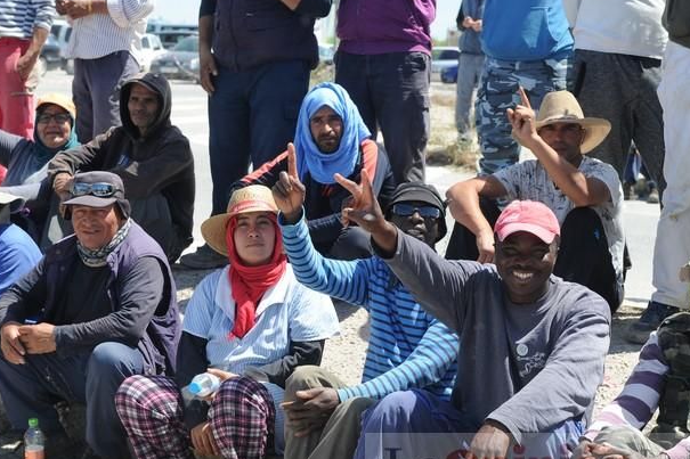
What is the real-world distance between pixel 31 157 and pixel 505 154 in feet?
9.76

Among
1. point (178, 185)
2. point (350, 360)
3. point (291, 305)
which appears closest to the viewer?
point (291, 305)

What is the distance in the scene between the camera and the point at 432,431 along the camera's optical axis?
4371 mm

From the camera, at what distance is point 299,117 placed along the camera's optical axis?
268 inches

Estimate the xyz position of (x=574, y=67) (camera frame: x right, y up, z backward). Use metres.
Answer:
(1.25, 0.89, -6.79)

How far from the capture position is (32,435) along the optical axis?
5620 millimetres

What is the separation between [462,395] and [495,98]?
3.01m

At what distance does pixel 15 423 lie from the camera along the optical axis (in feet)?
19.1

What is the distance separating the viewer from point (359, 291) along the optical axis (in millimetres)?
5008

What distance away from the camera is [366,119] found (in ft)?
24.1

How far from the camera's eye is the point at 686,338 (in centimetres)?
437

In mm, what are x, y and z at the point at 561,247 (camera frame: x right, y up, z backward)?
(979, -82, -5611)

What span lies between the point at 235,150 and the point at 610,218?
2624mm

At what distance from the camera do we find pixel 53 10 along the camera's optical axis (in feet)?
28.9

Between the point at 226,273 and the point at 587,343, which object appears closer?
the point at 587,343

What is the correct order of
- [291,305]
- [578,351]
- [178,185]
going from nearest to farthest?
1. [578,351]
2. [291,305]
3. [178,185]

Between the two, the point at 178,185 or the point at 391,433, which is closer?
the point at 391,433

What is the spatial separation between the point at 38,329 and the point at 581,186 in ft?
8.26

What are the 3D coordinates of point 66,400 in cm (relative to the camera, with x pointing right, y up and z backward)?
(-130, -80, -584)

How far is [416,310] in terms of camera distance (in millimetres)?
4938

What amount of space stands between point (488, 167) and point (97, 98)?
271cm

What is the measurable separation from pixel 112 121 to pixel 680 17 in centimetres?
378

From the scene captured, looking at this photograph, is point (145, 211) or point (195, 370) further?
point (145, 211)
